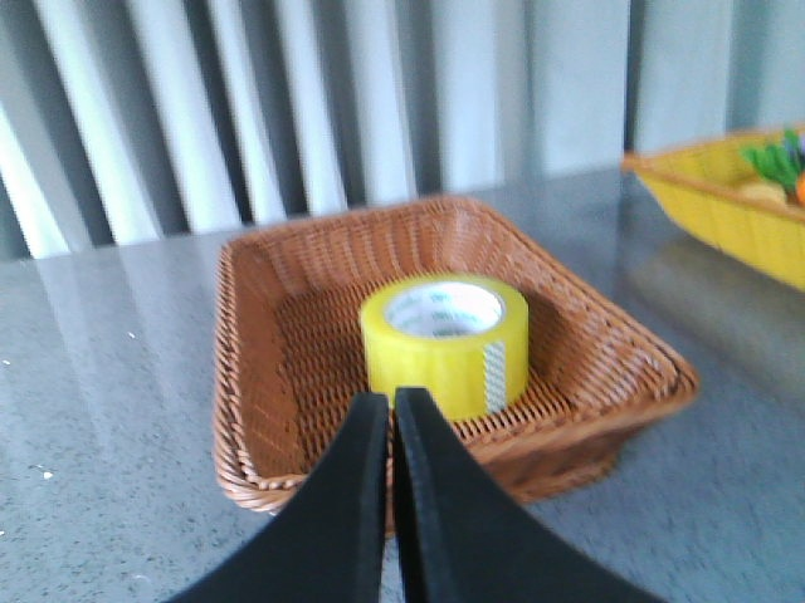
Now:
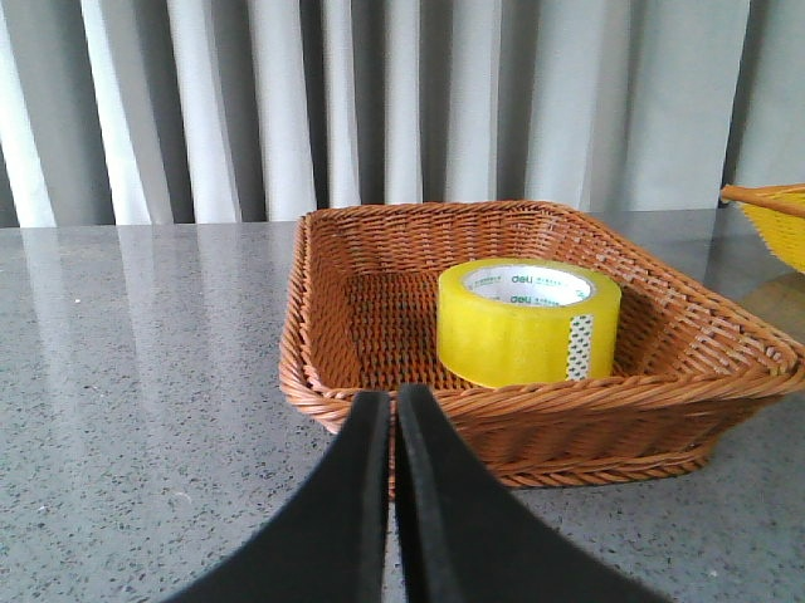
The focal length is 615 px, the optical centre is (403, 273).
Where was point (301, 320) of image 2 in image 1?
[230, 392]
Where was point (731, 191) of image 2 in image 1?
[628, 163]
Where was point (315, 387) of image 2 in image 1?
[250, 478]
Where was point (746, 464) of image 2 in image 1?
[646, 459]
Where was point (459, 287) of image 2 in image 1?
[381, 321]
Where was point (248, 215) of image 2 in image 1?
[168, 227]
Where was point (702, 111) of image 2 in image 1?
[601, 73]
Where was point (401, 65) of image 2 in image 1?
[302, 61]
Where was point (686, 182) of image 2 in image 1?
[592, 142]
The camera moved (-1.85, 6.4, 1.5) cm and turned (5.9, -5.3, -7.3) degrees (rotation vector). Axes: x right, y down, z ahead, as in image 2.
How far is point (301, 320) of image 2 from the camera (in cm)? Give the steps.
Same point in image 1: (230, 392)
Lens distortion: small
With the camera's turn undone = (230, 392) rotated by (-5.9, 5.3, 7.3) degrees = (269, 436)
Disparity in y = 436 - 320 = 116 px
Pixels from centre = 436 - 273 = 163 px
Depth = (focal length · move down - pixels from centre · move ahead) / disparity = (615 · 6.4 - 163 · 1.5) / 116 = (3936 - 244.5) / 116 = 3691.5 / 116 = 31.8 cm
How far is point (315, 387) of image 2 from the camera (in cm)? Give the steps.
Same point in image 1: (250, 478)
Lens distortion: small
With the camera's turn undone = (250, 478) rotated by (-5.9, 5.3, 7.3) degrees = (275, 528)
Disparity in y = 528 - 387 = 141 px
Pixels from centre = 528 - 273 = 255 px
Depth = (focal length · move down - pixels from centre · move ahead) / disparity = (615 · 6.4 - 255 · 1.5) / 141 = (3936 - 382.5) / 141 = 3553.5 / 141 = 25.2 cm
